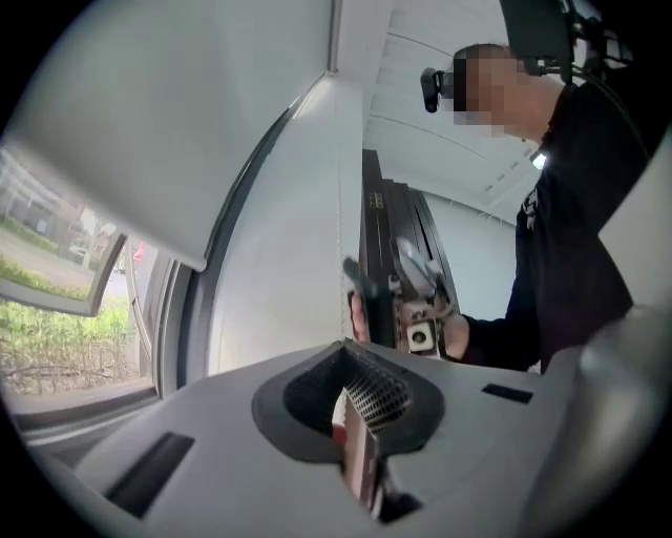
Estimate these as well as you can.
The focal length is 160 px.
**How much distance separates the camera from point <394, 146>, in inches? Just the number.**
51.9

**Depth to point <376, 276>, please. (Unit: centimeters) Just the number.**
33.7

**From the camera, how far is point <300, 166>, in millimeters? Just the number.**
336

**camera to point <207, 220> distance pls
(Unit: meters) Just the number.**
0.225

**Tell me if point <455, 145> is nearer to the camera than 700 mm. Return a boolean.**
false

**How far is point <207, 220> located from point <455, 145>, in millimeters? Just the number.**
2023

